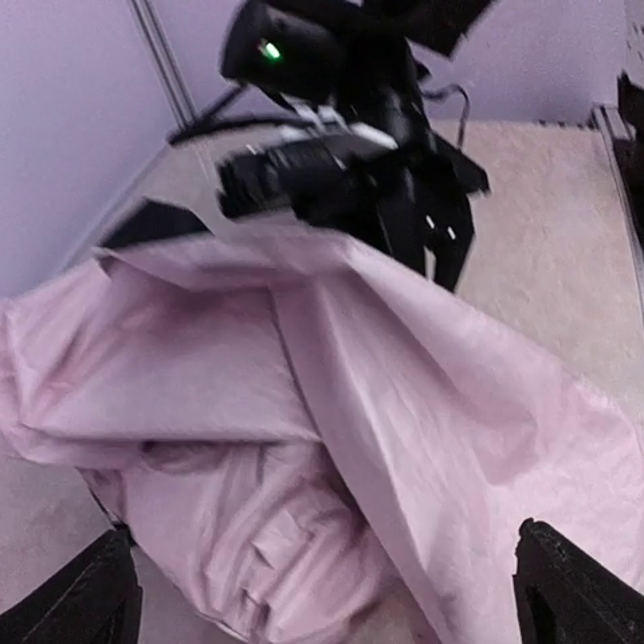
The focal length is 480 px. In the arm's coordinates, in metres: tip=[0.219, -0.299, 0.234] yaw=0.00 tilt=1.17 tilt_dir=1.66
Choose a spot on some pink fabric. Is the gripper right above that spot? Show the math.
Pink fabric: pixel (293, 415)
Spot straight below the gripper: (403, 621)
Gap right in the picture ≈ -0.016 m
Gap up in the picture ≈ 0.053 m
Picture right, in the arm's axes = (cos(yaw), sin(yaw)) = (cos(0.00), sin(0.00)) = (1.000, 0.000)
Picture up, in the arm's axes = (-sin(yaw), cos(yaw)) = (0.000, 1.000)
Move = gap right × picture right + gap up × picture up = -0.016 × (1.000, 0.000) + 0.053 × (0.000, 1.000) = (-0.016, 0.053) m
Goal = tip + move = (0.219, -0.299) + (-0.016, 0.053) = (0.203, -0.246) m
Length of the move = √((-0.016)² + 0.053²) = 0.055 m
Lined up (within 0.02 m)? 0.055 ≥ 0.02, so no
